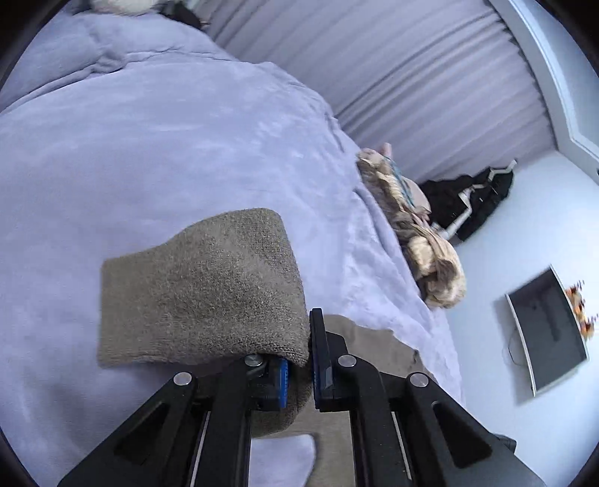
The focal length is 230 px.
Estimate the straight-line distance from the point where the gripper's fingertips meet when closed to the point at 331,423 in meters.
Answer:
0.189

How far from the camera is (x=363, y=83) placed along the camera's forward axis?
1.189 metres

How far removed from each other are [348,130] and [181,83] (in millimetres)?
1394

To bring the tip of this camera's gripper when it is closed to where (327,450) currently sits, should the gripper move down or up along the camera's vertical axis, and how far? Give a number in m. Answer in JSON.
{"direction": "down", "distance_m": 0.188}

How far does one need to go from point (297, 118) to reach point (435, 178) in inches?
57.74

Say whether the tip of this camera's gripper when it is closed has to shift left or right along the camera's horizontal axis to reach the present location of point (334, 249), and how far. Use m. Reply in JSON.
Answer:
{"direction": "right", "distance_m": 0.064}

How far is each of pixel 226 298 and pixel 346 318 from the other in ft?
0.920

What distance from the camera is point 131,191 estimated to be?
181 mm

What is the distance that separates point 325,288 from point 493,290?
1657 millimetres

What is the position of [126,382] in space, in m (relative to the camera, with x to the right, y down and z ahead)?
(-0.127, 0.093, 0.113)

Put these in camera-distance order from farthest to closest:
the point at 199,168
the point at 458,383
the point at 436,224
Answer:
the point at 436,224 → the point at 458,383 → the point at 199,168

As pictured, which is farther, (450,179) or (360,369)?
(450,179)

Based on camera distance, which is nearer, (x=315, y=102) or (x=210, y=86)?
(x=210, y=86)

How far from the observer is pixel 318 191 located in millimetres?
499

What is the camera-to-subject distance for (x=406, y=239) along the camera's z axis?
2.463ft

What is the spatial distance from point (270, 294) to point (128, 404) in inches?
5.56

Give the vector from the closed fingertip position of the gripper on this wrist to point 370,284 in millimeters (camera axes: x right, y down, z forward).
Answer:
(149, 28, 344)

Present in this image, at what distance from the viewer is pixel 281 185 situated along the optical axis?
1.291 ft

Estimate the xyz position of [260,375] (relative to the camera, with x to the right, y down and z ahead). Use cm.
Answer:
(-1.4, 4.3, 7.4)

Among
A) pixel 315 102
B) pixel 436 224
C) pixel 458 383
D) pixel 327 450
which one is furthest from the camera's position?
pixel 436 224

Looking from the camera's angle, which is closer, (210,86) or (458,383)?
(210,86)

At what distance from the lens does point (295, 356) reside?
0.279ft

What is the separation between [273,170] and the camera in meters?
0.402

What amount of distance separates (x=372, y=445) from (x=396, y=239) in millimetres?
720

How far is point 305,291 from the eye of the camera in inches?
12.52

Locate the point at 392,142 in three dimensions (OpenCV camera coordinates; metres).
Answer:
(0.671, -0.822, 1.470)

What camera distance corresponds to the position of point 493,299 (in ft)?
4.013
